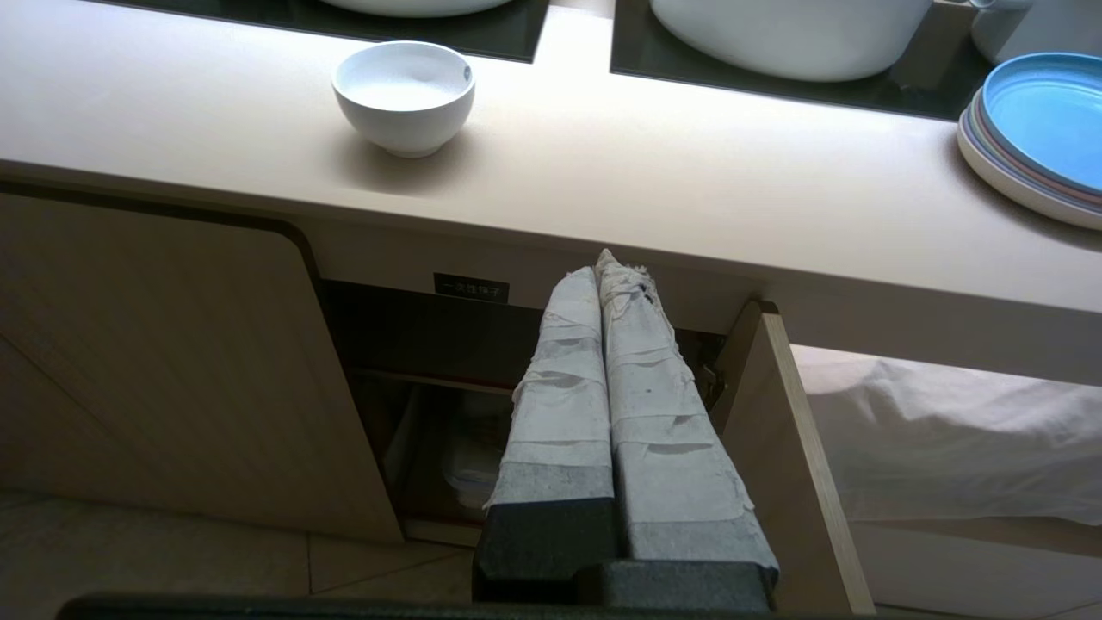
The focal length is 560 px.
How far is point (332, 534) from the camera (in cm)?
115.7
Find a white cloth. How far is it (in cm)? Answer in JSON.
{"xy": [958, 442], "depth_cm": 74.6}
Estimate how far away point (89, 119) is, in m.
0.463
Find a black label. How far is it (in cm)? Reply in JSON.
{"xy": [453, 285], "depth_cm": 49.4}
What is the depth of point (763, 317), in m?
0.445
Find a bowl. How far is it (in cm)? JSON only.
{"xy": [403, 83], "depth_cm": 49.3}
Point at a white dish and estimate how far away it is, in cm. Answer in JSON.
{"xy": [1008, 186], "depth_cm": 48.3}
